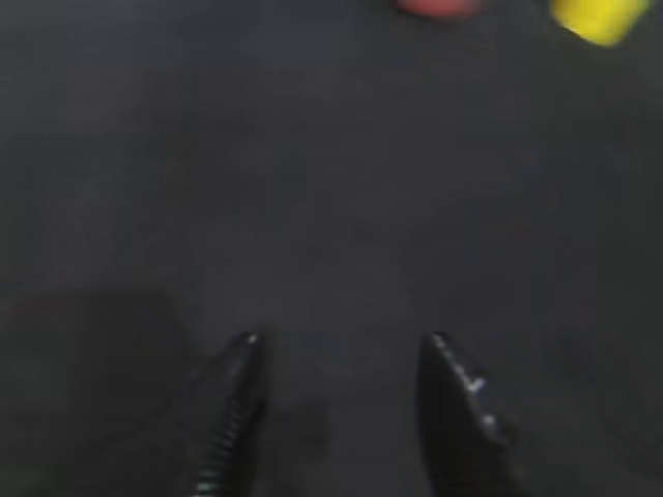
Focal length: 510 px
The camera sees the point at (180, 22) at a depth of 380 mm.
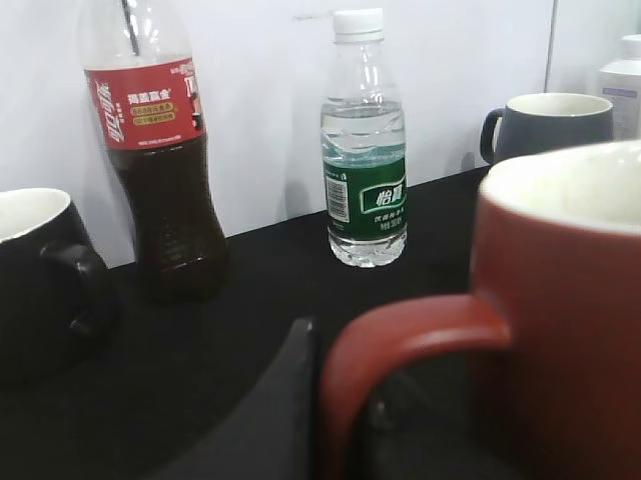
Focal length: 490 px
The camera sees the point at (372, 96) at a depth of 316 mm.
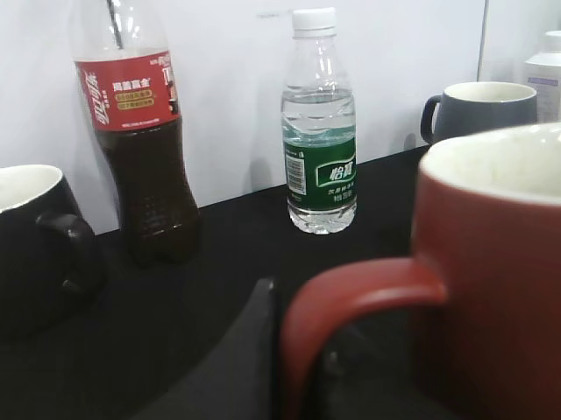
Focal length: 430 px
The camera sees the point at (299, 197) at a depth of 345 mm.
